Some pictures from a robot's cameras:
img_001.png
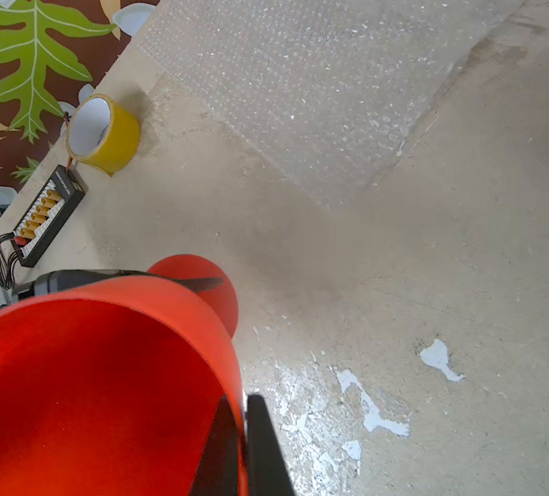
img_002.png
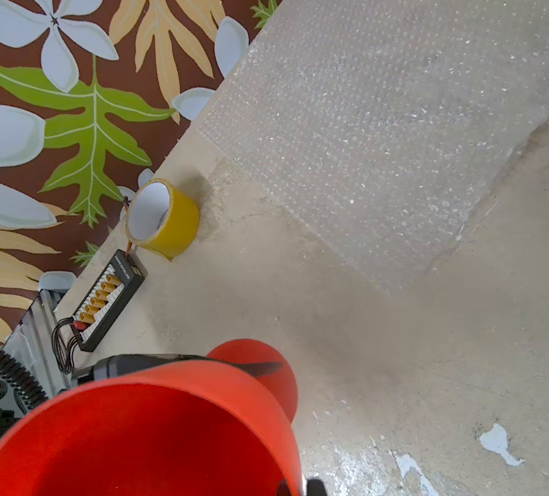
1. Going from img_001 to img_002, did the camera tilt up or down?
up
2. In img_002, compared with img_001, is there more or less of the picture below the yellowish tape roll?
less
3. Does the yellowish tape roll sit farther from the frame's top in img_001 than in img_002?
no
